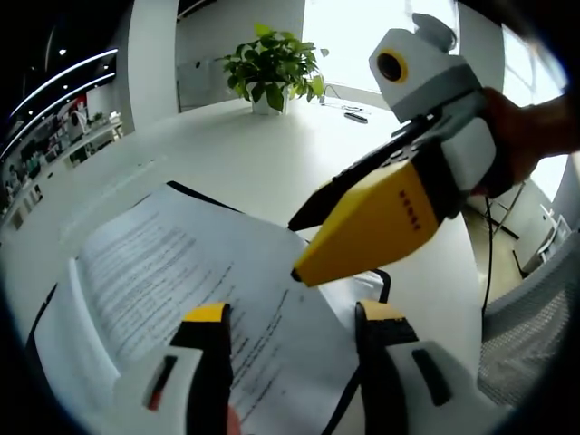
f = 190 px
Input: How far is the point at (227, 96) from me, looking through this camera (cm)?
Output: 226.2
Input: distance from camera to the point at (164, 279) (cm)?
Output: 12.6
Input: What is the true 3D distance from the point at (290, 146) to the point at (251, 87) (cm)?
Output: 33.9
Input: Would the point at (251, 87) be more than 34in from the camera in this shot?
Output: no
